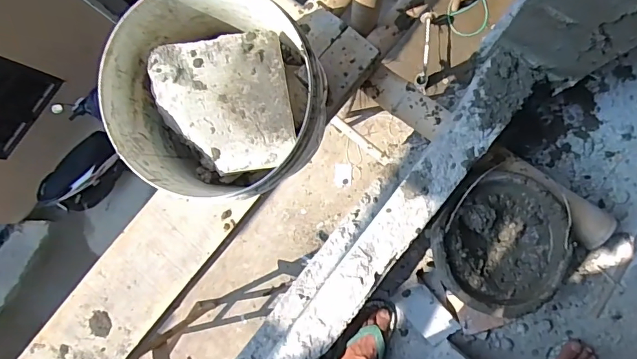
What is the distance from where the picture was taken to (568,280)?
0.943 m

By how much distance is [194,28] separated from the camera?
2.231ft

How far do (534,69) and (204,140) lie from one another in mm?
540

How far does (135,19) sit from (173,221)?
0.438 m

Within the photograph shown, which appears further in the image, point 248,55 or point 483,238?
point 483,238

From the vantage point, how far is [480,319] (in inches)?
36.71

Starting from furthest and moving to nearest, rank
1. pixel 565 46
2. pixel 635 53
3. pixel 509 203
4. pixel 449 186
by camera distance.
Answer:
pixel 635 53 > pixel 509 203 > pixel 449 186 > pixel 565 46

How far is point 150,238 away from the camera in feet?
2.929

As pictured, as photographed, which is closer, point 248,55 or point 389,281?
point 248,55

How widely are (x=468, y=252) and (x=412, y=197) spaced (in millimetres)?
173

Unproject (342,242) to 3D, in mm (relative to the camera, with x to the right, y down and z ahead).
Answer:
(52, 139, 978)

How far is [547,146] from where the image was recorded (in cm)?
94.2

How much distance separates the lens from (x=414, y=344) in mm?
970

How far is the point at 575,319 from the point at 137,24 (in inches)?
39.33

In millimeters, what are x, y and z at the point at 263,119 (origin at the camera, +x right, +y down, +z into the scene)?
(-81, -87, 634)

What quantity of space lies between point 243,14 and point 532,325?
0.852 meters

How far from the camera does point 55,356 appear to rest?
35.70 inches

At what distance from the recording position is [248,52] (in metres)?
0.635

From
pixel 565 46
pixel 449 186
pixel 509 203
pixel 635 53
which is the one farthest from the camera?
pixel 635 53

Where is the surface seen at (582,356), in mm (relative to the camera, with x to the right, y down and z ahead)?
(532, 356, 902)

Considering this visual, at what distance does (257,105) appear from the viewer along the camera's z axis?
0.636 meters

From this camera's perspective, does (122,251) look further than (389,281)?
No

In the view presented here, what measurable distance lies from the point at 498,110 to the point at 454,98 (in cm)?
21.9
